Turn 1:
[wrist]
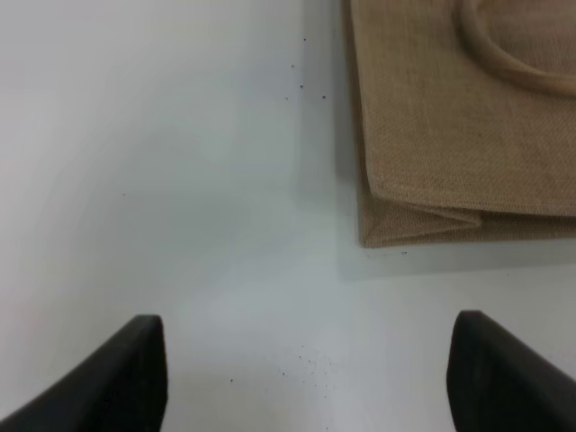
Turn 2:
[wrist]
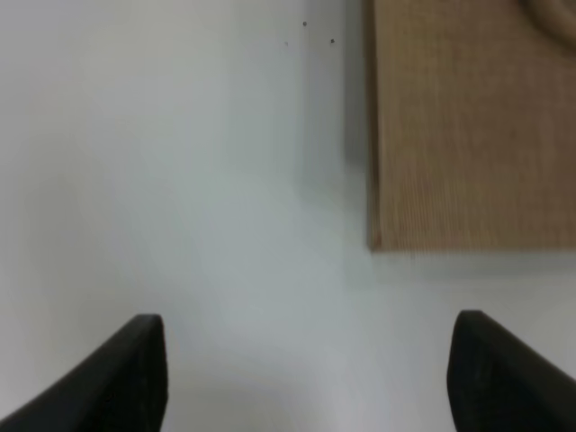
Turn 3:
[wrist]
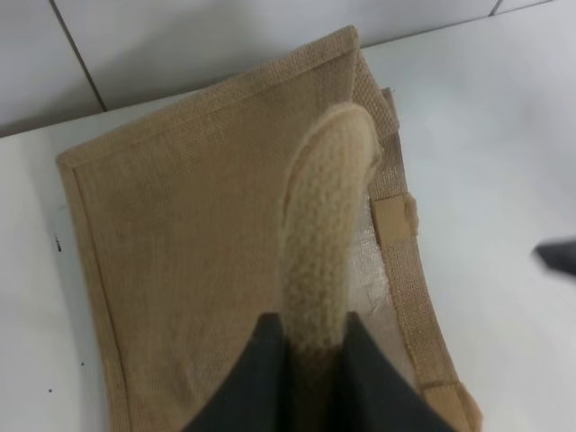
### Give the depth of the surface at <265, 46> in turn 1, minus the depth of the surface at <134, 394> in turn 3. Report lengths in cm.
10.2 centimeters.

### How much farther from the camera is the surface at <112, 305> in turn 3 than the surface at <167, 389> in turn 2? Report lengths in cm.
24.1 centimeters.

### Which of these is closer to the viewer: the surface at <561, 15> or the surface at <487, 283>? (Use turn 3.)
The surface at <487, 283>.

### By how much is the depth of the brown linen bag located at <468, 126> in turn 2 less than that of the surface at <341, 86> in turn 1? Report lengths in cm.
7.8 centimeters.

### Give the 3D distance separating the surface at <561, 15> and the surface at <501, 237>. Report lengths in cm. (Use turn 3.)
Approximately 20.1 centimeters.

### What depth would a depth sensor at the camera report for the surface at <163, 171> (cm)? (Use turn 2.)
Approximately 39.2 centimeters.

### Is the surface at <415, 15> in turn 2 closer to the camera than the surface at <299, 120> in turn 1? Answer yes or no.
Yes.

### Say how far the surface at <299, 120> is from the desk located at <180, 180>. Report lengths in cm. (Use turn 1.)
Approximately 10.1 centimeters.

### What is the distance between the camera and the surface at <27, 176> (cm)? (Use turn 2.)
Approximately 39.4 centimeters.

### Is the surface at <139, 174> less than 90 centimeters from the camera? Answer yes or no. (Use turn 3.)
Yes.

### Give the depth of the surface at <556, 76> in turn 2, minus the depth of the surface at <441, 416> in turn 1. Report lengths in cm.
5.7 centimeters.

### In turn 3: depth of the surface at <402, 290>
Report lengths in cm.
Approximately 37.5 centimeters.

